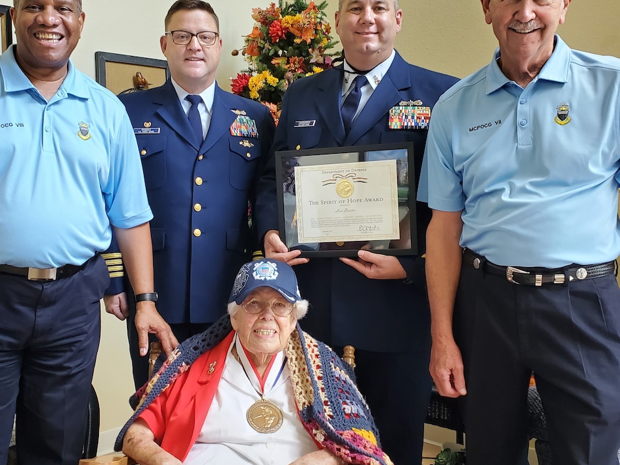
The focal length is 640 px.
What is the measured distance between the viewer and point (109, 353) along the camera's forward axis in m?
3.33

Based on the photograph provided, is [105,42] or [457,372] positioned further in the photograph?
[105,42]

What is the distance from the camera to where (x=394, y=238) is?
1897 millimetres

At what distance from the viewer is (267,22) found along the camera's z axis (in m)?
3.44

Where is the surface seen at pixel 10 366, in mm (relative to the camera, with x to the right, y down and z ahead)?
(-845, 378, 1726)

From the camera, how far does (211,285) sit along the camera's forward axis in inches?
82.7

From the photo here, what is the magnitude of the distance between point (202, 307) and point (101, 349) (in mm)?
1490

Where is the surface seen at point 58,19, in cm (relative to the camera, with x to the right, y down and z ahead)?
(-67, -57, 166)

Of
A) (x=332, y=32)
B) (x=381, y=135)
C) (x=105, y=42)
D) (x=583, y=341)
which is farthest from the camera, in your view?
(x=332, y=32)

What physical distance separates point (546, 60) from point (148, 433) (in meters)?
1.44

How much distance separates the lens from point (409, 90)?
2.03 m

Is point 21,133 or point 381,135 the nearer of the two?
point 21,133

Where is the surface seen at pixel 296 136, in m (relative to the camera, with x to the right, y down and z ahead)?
(-0.05, -0.31, 2.06)

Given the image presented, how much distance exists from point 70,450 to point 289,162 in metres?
1.11

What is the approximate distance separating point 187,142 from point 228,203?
0.81 feet

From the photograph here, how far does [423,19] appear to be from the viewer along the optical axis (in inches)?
136

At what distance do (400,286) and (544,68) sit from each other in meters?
0.73

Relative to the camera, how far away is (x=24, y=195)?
5.33 feet

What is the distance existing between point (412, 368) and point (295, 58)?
6.37 ft

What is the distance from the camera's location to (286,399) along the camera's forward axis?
5.84 feet

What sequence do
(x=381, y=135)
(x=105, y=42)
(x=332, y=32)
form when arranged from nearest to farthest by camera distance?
(x=381, y=135) → (x=105, y=42) → (x=332, y=32)

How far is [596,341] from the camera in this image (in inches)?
62.7

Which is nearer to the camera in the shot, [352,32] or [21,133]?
[21,133]
